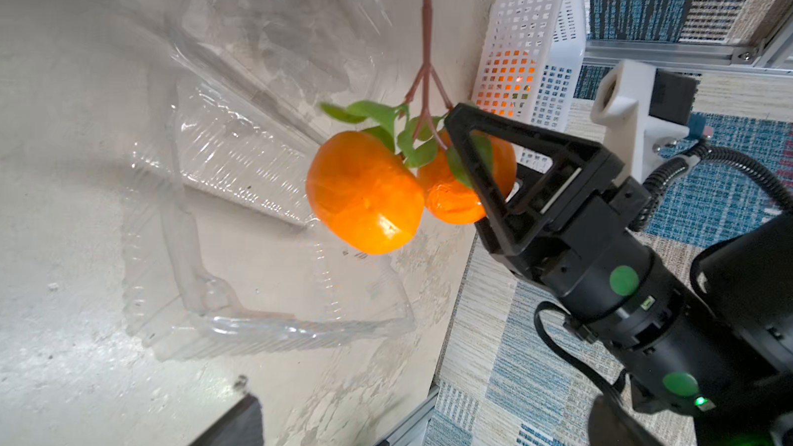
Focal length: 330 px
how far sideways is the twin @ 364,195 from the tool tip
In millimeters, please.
36 millimeters to the left

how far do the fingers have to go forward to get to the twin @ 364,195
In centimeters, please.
11.1 centimeters

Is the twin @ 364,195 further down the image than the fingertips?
no

